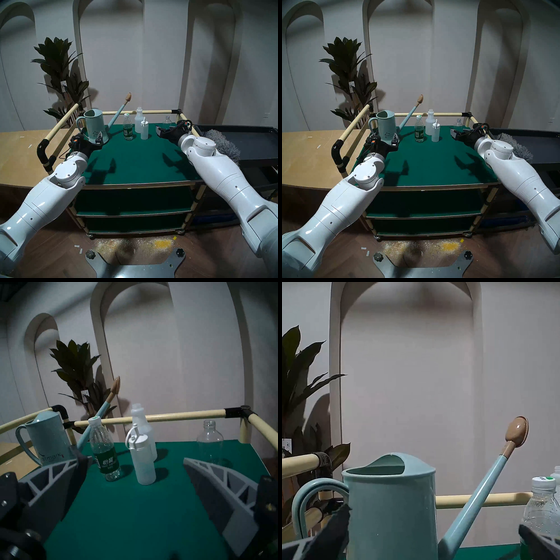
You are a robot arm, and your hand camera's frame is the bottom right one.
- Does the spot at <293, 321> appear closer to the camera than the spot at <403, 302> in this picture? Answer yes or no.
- Yes.
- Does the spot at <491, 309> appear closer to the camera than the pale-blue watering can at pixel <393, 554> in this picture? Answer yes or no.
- No.
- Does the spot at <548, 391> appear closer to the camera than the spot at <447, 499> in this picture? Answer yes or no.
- No.
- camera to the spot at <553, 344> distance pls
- 1.42 m.
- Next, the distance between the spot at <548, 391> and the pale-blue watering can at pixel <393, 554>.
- 1.40 m.
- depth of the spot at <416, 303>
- 1.61 m.
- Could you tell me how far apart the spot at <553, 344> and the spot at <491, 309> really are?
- 0.40 m.
